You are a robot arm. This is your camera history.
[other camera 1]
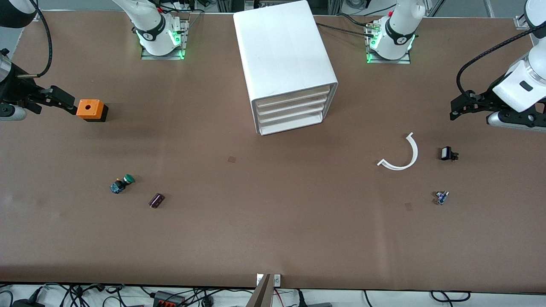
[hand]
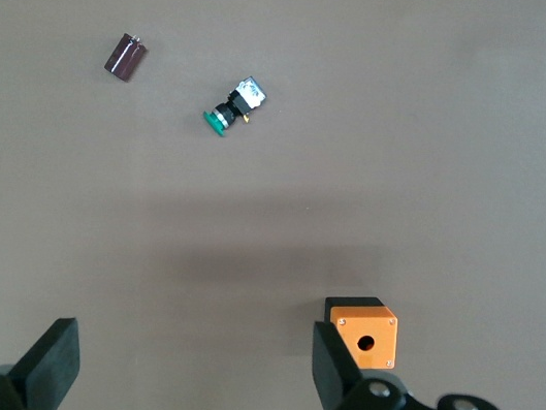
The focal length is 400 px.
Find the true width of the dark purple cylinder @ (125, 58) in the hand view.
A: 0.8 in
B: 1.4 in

B

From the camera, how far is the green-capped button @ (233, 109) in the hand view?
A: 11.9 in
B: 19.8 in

B

